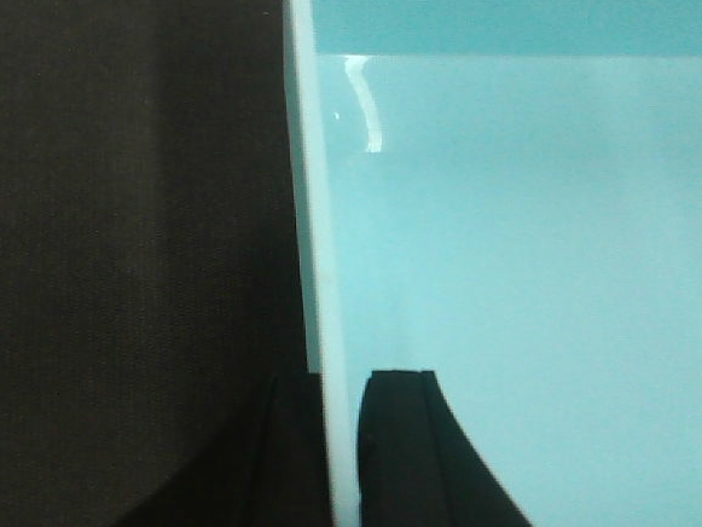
Find the depth of point column 23, row 164. [centimetres] Return JSON.

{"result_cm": 24.5}

Let me check the distance from point column 514, row 311 to point column 627, row 347. [centimetres] Return JSON.

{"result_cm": 4.4}

I'm wondering how far point column 276, row 35 is from point column 231, row 16. [centimetres] Return JSON.

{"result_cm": 2.3}

Tell me the distance from the viewpoint to point column 627, row 347. [centimetres] Return JSON.

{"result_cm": 22.0}

camera to point column 231, row 16 distance pls
[centimetres] Return JSON.

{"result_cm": 28.9}

Compute the depth of point column 357, row 53 in camera coordinates. [centimetres] Return JSON.

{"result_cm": 22.9}

Report the depth value at point column 500, row 11. [centimetres] Return JSON.

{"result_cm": 21.4}

Camera distance of point column 276, row 35? [centimetres] Return JSON.

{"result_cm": 29.1}

